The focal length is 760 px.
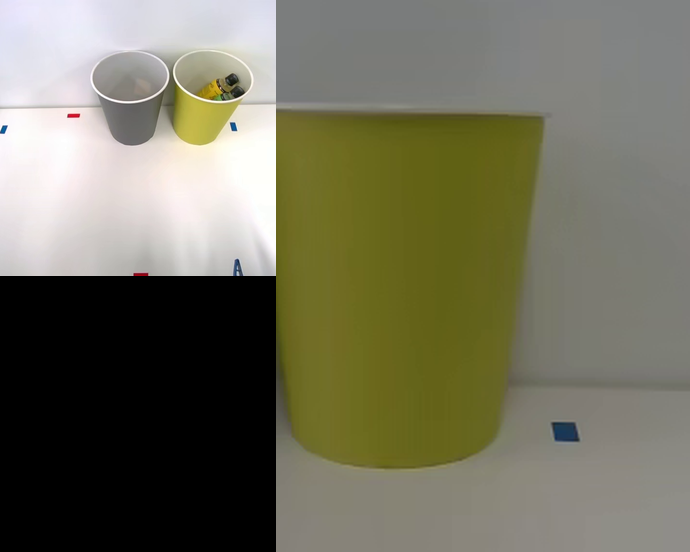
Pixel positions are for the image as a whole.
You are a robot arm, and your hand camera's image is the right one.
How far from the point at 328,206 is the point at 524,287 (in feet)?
0.841

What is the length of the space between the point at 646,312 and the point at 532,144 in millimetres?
250

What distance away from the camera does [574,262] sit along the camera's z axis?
662mm

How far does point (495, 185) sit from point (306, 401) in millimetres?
193

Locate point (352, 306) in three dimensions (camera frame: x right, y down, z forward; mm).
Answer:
(-80, 20, 466)

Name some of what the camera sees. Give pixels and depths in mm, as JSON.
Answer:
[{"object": "light green bin", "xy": [392, 285], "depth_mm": 461}]

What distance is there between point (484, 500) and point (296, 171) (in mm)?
228

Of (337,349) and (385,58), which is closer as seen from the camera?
(337,349)

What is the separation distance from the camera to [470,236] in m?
0.465

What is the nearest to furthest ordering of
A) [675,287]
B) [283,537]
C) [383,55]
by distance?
[283,537] < [383,55] < [675,287]

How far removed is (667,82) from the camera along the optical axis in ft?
2.066

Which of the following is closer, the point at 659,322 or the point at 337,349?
the point at 337,349

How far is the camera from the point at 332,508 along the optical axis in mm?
440

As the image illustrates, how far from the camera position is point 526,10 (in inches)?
24.07

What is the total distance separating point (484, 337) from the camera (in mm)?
501

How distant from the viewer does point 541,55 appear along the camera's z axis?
2.033 feet

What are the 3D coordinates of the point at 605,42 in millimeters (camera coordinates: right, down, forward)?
(93, -177, 620)

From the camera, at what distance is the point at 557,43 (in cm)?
61.8
